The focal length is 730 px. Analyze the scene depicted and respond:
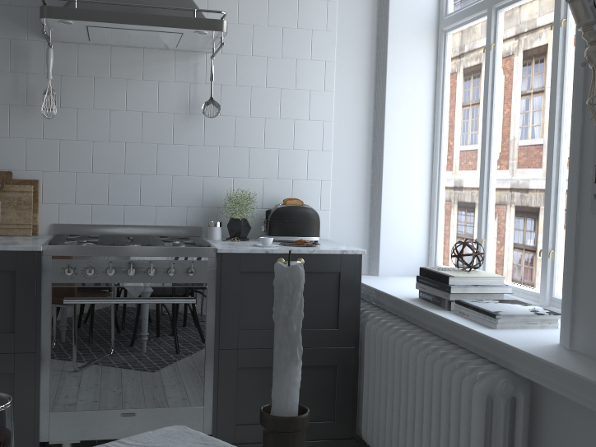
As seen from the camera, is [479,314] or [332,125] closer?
[479,314]

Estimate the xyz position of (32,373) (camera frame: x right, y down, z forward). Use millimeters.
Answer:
(-1179, 665, 3206)

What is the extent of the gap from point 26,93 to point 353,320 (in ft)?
6.64

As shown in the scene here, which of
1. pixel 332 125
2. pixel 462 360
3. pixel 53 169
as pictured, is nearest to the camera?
pixel 462 360

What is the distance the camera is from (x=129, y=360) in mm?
3314

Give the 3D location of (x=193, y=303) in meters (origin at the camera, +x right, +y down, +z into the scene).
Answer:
(-0.49, 0.37, 3.37)

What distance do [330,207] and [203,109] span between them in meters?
0.90

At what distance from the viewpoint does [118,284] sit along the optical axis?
10.8ft

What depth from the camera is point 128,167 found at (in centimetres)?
385

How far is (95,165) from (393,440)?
203 centimetres

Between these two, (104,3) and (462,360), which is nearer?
(462,360)

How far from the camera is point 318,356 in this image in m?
3.53

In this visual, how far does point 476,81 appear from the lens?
3.79m

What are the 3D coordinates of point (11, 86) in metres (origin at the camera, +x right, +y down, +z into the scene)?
(-1.47, -0.70, 3.68)

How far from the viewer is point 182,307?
11.0 feet

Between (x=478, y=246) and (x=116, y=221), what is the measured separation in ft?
6.16

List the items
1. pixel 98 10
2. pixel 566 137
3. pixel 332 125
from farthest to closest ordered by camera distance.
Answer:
1. pixel 332 125
2. pixel 98 10
3. pixel 566 137

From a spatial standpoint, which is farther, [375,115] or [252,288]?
[375,115]

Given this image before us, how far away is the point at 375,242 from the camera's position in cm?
417

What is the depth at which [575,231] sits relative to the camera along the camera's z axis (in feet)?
7.79

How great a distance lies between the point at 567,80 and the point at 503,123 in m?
0.52

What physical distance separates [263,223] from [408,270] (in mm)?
879

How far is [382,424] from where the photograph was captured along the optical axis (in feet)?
11.0
